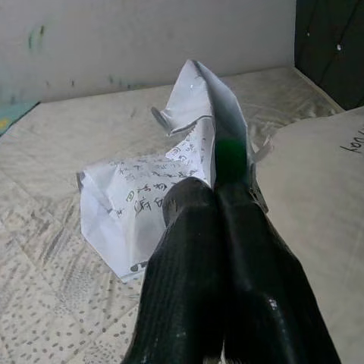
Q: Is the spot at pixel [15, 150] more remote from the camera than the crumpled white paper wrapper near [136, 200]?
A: yes
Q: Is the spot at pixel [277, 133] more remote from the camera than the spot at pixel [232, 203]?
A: yes
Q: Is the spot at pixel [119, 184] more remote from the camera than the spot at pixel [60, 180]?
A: no
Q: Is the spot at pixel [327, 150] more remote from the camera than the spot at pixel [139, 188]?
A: yes
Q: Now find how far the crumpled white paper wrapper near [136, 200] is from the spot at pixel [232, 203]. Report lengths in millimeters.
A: 53
